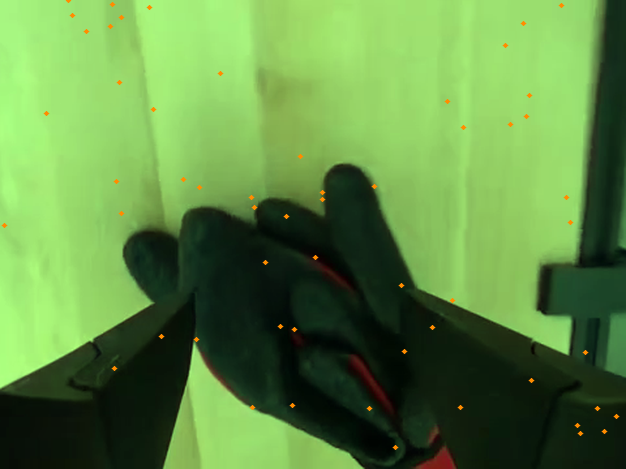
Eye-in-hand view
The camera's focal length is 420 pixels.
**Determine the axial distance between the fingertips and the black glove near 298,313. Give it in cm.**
~3.9 cm.

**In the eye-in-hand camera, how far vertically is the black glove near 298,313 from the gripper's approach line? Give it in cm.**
Down: 2.3 cm.

